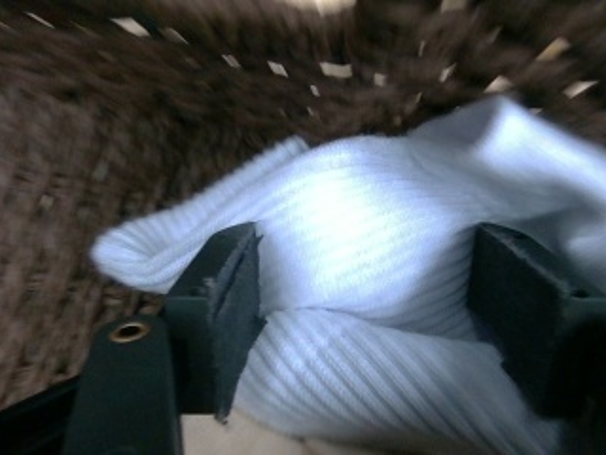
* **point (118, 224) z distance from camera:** 125 mm
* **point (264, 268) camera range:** 99 mm
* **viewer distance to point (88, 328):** 127 mm
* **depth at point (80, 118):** 136 mm
